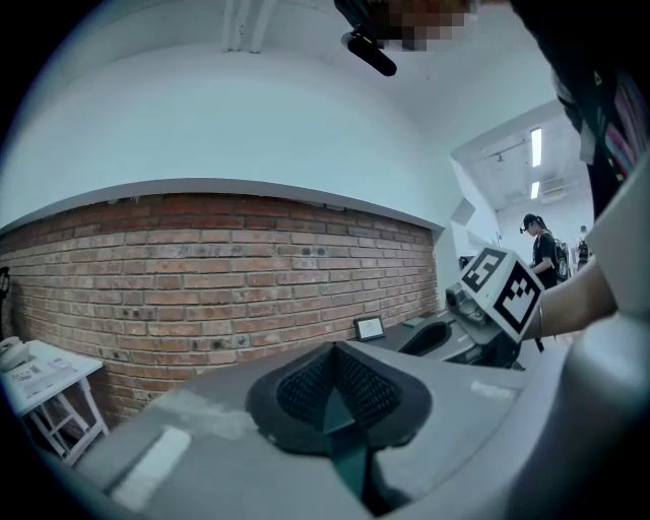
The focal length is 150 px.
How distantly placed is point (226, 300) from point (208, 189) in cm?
41.6

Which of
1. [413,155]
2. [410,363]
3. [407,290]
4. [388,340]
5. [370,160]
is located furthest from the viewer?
[413,155]

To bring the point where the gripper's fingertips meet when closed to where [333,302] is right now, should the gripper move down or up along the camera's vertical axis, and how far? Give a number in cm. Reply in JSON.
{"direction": "down", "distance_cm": 13.1}

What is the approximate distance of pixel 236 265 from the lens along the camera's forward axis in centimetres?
52.6

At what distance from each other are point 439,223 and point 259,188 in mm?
1199

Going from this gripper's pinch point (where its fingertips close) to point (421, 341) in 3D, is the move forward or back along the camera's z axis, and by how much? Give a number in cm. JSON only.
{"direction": "forward", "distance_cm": 6.6}

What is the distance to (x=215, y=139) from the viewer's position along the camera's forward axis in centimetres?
40.7

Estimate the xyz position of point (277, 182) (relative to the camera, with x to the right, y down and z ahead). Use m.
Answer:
(-0.178, -0.286, 0.499)

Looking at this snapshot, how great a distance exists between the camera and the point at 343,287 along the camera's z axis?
0.716 meters

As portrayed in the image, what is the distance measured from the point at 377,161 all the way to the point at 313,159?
0.413 metres

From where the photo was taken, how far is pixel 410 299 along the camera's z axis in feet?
3.030

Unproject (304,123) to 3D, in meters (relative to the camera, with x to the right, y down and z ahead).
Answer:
(-0.112, -0.665, 0.583)

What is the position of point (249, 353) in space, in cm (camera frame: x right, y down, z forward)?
(-29.8, 35.2, 49.6)

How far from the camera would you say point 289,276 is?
613 millimetres

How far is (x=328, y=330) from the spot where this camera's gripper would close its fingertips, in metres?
0.598

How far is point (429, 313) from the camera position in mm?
954

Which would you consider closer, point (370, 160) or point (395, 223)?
point (370, 160)

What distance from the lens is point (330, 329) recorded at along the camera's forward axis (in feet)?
2.151

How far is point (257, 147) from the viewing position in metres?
0.477

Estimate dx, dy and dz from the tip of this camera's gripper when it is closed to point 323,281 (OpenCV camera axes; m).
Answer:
(-0.026, 0.036, 0.564)

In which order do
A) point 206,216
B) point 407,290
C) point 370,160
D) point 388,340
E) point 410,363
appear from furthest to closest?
point 407,290, point 370,160, point 388,340, point 206,216, point 410,363

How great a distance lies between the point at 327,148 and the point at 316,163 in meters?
0.125

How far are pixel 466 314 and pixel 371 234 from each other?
74.7 cm

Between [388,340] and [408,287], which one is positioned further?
[408,287]

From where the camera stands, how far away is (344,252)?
0.744 m

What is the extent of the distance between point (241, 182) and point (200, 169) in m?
0.153

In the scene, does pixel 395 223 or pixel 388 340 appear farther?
pixel 395 223
